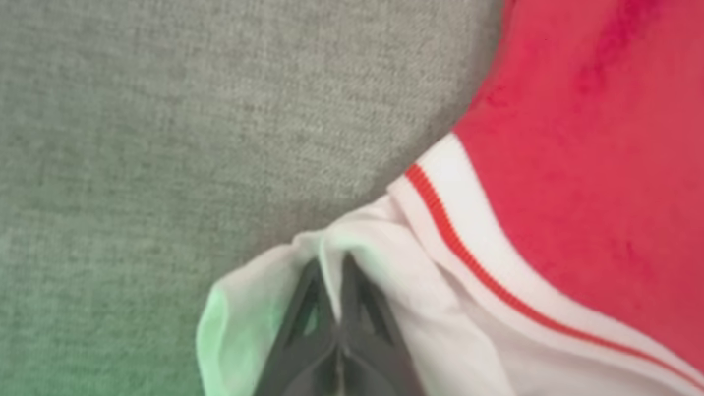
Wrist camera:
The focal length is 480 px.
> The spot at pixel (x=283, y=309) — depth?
Around 8.9 cm
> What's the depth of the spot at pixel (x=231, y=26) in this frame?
Around 9.5 cm
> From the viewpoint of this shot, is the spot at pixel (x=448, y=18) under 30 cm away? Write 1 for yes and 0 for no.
1
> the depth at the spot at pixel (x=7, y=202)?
Around 8.2 cm
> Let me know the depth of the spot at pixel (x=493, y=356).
Around 9.9 cm
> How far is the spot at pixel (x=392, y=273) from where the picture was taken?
Around 9.1 cm
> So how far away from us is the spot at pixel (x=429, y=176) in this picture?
Around 10.0 cm
